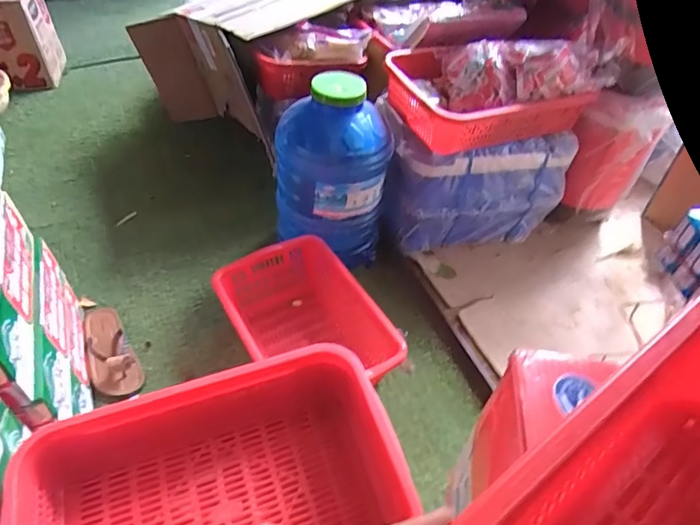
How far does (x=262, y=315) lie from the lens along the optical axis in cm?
116.8

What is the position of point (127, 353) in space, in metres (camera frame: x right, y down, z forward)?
(-0.461, 0.189, 1.048)

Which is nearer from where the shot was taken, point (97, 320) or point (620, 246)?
point (97, 320)

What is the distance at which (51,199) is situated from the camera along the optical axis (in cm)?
145.5

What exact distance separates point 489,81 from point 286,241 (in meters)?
0.59

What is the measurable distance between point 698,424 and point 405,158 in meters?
0.88

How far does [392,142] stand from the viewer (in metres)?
1.13

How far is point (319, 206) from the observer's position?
3.725 ft

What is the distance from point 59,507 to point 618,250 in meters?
1.41

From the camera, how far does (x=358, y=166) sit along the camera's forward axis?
108.5 centimetres

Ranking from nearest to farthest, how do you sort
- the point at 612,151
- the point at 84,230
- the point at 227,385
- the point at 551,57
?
1. the point at 227,385
2. the point at 551,57
3. the point at 612,151
4. the point at 84,230

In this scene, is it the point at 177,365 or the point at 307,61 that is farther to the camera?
the point at 307,61

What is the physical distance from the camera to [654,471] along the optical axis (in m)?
0.34

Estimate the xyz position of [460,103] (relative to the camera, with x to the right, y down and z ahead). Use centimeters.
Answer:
(25.7, -37.0, 117.5)

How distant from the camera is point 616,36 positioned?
1151 millimetres

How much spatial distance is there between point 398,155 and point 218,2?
2.975 ft

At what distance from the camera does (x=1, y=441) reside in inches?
26.95

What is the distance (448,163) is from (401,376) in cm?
49.1

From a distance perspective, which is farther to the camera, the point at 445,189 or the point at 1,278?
the point at 445,189

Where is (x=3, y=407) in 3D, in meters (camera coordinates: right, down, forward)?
(-0.487, 0.204, 0.711)

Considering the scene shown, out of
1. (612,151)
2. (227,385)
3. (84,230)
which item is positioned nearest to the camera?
(227,385)

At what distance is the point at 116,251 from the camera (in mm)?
1362

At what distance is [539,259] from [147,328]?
1.04m
